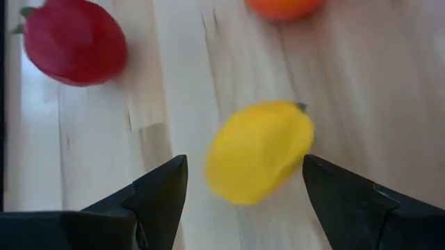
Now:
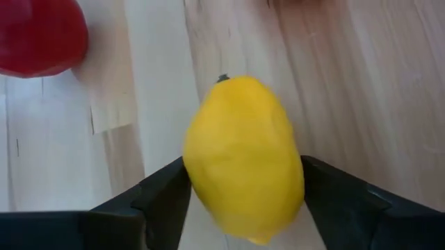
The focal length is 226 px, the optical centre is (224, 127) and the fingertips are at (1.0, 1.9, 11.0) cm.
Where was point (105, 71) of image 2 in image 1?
[140, 79]
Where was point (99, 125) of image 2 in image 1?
[135, 123]
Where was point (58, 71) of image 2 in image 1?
[104, 80]
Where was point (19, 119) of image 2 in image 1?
[69, 120]
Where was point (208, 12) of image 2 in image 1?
[224, 34]
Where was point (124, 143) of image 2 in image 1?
[156, 139]
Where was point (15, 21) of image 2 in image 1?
[81, 46]
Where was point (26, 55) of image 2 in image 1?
[86, 69]
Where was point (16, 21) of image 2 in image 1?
[81, 45]
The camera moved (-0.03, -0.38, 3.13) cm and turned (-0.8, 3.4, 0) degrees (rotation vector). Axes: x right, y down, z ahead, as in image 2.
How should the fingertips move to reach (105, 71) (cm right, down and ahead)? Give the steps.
Match in image 1: (140, 79)
Lens distortion: small
With the camera's turn undone = (140, 79) rotated by (0.8, -3.4, 0) degrees = (124, 74)
Parallax in x = 124 - 105 = 19 px
Pixels from centre = 124 - 224 = -100 px
Depth = (focal length * move right - pixels from centre * move ahead) / parallax = (226 * (-0.03) - (-100) * 3.13) / 19 = (-6.78 - (-313)) / 19 = 306.22 / 19 = 16.1 cm
Right of the camera ~ -8.6 cm
Down from the camera ~ -4.1 cm
Offset = (right, down, depth) - fingertips = (-8.6, -4.1, 16.1) - (1.0, 1.9, 11.0) = (-9.6, -6.0, 5.1) cm
Between the fingers? no
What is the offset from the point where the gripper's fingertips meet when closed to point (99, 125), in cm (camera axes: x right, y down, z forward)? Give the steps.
Match in image 1: (135, 123)
Lens distortion: small
With the camera's turn undone = (135, 123) rotated by (0.8, -3.4, 0) degrees = (119, 120)
Parallax in x = 119 - 99 = 20 px
Pixels from centre = 119 - 224 = -105 px
Depth = (focal length * move right - pixels from centre * move ahead) / parallax = (226 * (-0.03) - (-105) * 3.13) / 20 = (-6.78 - (-328.65)) / 20 = 321.87 / 20 = 16.1 cm
Right of the camera = (x - centre x) * depth / focal length = (99 - 224) * 16.1 / 226 = -8.9 cm
Down from the camera = (y - centre y) * depth / focal length = (125 - 127) * 16.1 / 226 = -0.1 cm
Offset = (right, down, depth) - fingertips = (-8.9, -0.1, 16.1) - (1.0, 1.9, 11.0) = (-9.9, -2.0, 5.1) cm
Between the fingers? no
